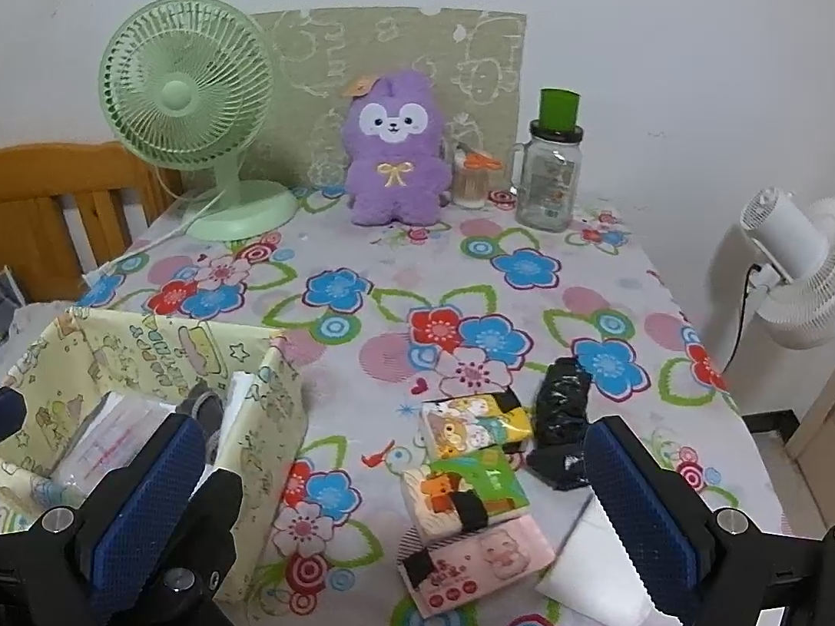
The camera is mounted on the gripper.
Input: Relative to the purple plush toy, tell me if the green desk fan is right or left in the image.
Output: left
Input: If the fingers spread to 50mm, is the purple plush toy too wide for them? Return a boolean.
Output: True
